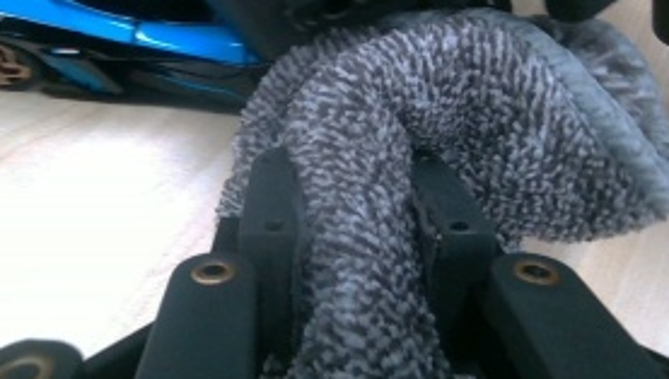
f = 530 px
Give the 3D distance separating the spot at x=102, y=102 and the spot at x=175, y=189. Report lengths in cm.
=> approximately 2.9 cm
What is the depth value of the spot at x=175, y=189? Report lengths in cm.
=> approximately 12.3 cm
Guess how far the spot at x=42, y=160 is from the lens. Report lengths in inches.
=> approximately 4.6 in
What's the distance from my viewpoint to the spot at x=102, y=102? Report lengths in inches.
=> approximately 4.9 in
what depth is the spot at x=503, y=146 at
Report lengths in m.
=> approximately 0.091 m
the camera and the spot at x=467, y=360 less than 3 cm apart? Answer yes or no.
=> no
